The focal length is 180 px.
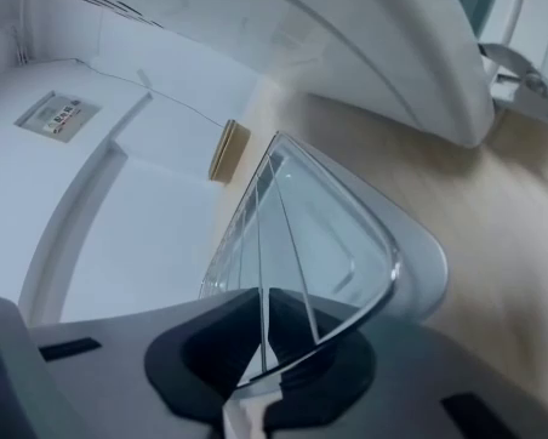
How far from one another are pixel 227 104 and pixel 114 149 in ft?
3.235

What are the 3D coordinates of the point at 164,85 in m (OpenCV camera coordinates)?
(-0.948, -1.143, 1.185)

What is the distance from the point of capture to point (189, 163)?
1.264m

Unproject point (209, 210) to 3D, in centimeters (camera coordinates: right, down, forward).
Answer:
(-46.1, -6.1, 125.2)

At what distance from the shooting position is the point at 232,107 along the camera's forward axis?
141.2 centimetres

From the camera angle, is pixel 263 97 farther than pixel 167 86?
No

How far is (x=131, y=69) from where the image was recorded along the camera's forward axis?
1018 mm

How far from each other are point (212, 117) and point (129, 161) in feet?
2.707

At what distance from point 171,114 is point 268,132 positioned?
4.944ft

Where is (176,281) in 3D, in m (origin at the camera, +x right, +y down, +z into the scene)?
(-0.547, 0.362, 0.942)

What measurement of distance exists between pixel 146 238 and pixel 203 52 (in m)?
1.422

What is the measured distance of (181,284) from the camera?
95.1 cm

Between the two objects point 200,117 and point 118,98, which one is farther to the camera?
point 200,117

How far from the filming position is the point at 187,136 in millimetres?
1319

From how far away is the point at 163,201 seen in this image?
108.7 centimetres

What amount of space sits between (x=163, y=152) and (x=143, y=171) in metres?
0.205

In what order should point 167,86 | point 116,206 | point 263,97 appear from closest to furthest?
point 263,97
point 116,206
point 167,86

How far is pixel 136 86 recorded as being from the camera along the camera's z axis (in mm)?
1126

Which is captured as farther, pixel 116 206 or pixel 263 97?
pixel 116 206

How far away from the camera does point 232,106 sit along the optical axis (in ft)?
4.603

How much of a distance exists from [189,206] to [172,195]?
0.460 feet

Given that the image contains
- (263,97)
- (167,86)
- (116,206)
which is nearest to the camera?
(263,97)

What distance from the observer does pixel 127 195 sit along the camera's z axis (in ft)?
3.157
